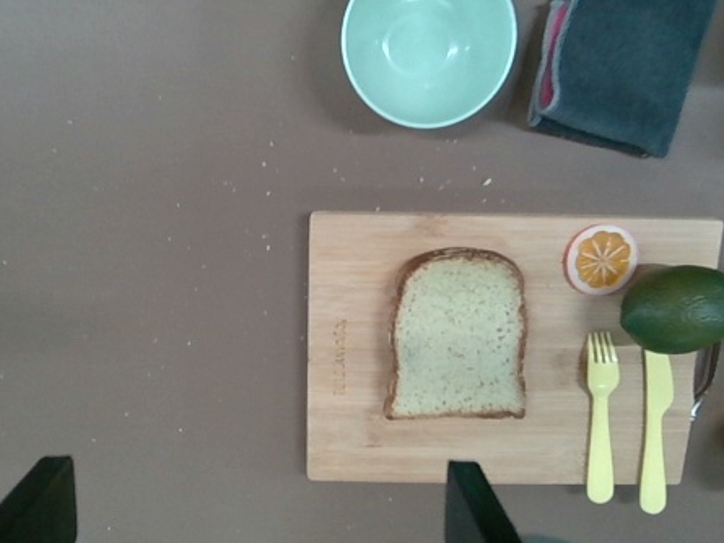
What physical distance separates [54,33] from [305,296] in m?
0.288

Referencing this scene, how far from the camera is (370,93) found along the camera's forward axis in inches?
17.82

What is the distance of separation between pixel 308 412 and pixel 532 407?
7.53 inches

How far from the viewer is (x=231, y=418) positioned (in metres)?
0.552

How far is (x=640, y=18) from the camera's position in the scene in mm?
469

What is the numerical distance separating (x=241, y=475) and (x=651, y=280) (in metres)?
0.379

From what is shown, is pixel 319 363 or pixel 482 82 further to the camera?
pixel 319 363

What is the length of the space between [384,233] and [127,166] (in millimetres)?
213

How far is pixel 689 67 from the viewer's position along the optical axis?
1.581 ft

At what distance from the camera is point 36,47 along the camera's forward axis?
462mm

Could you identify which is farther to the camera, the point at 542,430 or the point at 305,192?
the point at 542,430

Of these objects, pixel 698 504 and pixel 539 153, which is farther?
pixel 698 504

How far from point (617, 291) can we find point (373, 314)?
0.198 meters

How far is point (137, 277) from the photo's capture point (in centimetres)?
51.4

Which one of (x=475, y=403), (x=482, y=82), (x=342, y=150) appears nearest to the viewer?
(x=482, y=82)

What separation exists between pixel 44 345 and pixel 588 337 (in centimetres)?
46.0

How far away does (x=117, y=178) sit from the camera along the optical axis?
491mm

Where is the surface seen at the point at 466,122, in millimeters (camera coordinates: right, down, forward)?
(81, -117, 499)

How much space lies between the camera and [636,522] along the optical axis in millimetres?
602

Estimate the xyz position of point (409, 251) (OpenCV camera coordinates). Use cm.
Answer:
(3.7, -1.7, 51.0)

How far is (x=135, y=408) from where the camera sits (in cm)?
54.4

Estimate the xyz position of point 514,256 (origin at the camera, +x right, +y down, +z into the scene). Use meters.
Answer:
(0.122, -0.013, 0.517)

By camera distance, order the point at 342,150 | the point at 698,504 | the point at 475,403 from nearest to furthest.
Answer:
1. the point at 342,150
2. the point at 475,403
3. the point at 698,504
